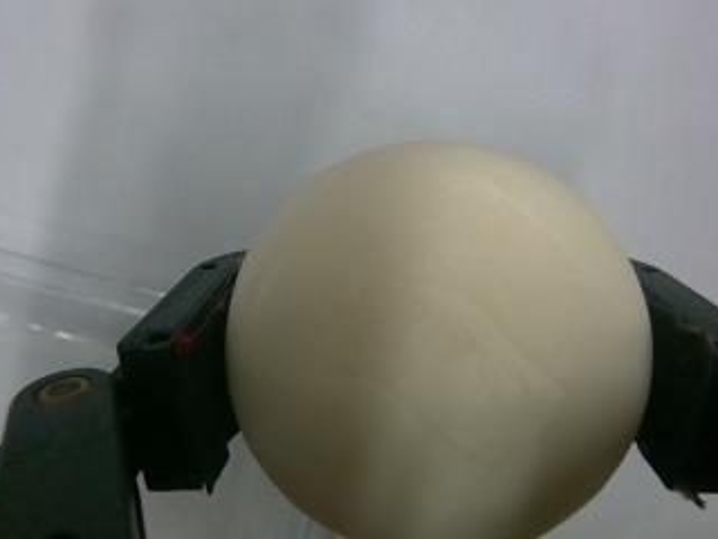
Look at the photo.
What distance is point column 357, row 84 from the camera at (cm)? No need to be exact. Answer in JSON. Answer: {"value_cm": 13}
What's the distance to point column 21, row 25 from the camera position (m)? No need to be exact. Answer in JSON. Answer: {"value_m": 0.13}
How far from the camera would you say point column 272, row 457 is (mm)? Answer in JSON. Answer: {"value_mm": 71}
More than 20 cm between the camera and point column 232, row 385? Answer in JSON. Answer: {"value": false}
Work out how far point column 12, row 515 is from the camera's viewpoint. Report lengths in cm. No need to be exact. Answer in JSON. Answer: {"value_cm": 5}
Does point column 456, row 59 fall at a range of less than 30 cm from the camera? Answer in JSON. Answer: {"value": true}
